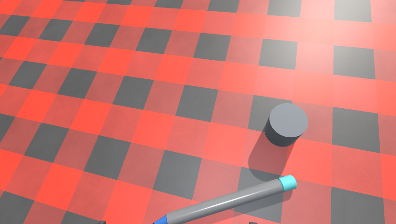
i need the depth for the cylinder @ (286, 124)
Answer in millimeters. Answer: 140 mm
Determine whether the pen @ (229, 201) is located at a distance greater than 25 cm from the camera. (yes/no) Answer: no
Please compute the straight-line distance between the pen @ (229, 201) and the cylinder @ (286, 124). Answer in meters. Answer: 0.061 m
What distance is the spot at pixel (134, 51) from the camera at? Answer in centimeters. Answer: 21.2 cm
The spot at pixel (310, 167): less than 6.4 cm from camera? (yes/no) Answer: no
